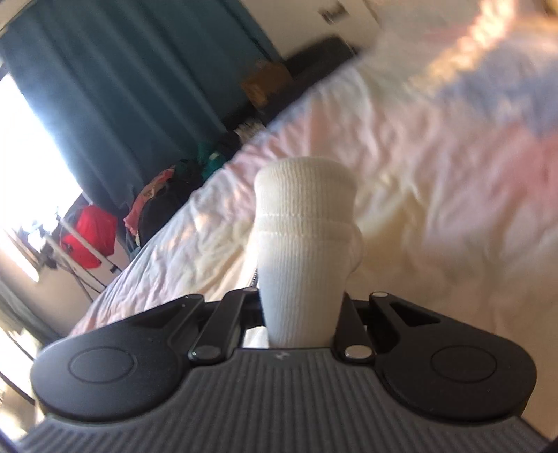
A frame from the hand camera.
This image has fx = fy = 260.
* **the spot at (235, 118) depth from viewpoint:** 1.62 m
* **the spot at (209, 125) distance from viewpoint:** 1.55 m
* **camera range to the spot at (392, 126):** 0.35 m
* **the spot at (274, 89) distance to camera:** 1.37 m
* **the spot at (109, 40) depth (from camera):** 1.04 m
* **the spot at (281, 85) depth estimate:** 1.38 m
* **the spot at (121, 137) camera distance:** 1.30 m
